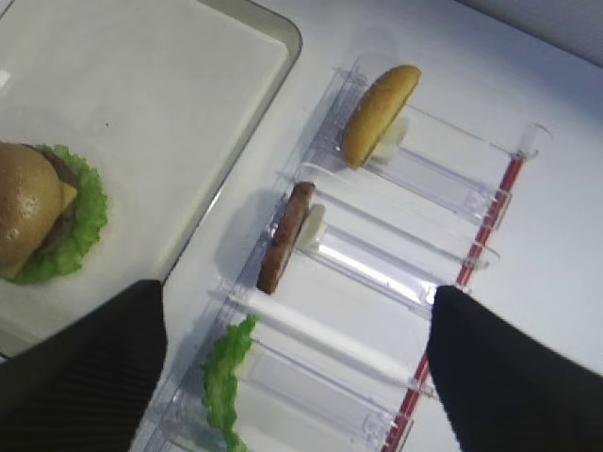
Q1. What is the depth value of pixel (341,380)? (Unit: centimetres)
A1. 38.3cm

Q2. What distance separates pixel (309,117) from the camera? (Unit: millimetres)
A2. 431mm

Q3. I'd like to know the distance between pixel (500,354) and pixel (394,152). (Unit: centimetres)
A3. 30.9cm

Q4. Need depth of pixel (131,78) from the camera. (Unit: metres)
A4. 0.432m

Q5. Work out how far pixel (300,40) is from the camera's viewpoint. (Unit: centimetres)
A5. 43.9cm

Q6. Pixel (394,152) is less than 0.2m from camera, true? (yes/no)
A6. no

